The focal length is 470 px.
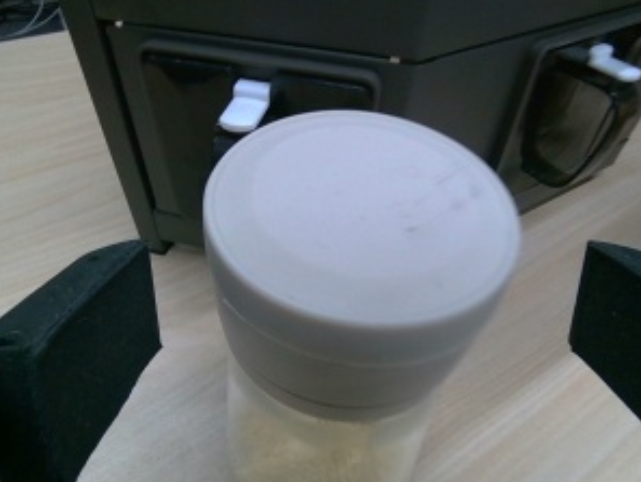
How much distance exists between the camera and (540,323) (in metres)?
0.180

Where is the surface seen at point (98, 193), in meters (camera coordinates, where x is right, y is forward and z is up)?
(-0.101, 0.212, 0.022)

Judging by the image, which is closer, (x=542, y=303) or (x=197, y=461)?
(x=197, y=461)

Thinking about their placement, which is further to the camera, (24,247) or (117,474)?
(24,247)

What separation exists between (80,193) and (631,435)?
23.3cm

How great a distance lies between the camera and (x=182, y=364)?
0.159 metres

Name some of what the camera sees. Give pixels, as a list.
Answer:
- small jar [357,303]

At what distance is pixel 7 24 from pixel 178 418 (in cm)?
233.7

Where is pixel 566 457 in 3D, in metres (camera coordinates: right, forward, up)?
(0.076, 0.144, -0.067)

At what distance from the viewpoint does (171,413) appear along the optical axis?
0.147 m

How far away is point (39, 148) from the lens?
9.09 inches

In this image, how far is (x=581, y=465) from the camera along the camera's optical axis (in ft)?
0.469

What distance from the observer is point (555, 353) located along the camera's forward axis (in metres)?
0.170

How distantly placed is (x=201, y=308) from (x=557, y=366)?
13.1 centimetres

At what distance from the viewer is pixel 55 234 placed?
193 millimetres

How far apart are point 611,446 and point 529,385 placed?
0.094 ft

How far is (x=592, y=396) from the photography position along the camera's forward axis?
0.522ft
